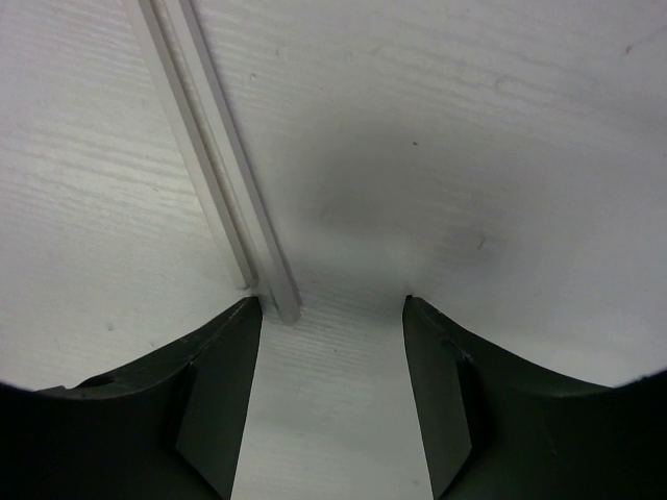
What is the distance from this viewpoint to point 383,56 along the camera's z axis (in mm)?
112

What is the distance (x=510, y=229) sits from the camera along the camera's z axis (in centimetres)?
13.7

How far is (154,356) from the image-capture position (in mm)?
90

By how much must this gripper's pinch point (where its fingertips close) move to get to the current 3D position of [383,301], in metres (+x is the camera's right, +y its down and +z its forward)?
(0.019, -0.001, 0.000)

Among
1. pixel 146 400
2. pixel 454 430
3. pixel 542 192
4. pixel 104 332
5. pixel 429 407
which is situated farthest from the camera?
pixel 104 332

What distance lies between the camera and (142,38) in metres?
0.109

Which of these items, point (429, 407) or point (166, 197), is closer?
point (429, 407)

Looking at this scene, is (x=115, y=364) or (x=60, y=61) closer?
(x=60, y=61)

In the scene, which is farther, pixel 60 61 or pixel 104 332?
pixel 104 332

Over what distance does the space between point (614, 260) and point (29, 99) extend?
194 mm

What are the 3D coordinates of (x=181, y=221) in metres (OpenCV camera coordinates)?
(-0.048, -0.009, 0.134)

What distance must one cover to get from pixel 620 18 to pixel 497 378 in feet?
0.340

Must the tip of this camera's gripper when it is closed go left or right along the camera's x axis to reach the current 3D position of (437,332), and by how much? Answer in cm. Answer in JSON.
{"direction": "right", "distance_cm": 2.7}

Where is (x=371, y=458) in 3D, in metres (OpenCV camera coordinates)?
(0.019, 0.098, 0.189)

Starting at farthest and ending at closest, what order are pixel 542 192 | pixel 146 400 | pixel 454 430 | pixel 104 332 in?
pixel 104 332, pixel 542 192, pixel 454 430, pixel 146 400

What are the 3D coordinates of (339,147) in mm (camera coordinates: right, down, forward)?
(3, -30, 124)

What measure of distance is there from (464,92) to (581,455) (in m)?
0.098

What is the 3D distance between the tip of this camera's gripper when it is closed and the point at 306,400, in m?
0.050

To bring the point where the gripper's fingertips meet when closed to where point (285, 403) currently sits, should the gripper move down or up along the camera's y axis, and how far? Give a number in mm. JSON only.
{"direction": "down", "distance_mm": 45}

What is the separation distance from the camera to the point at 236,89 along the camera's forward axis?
0.116 meters

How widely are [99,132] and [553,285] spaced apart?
0.159m

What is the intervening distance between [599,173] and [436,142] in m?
0.054

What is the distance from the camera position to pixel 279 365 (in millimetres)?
163

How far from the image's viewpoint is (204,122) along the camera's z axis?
121 millimetres

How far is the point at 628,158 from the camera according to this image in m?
0.126

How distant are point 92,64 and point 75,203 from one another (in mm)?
44

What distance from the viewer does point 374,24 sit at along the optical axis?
109 mm
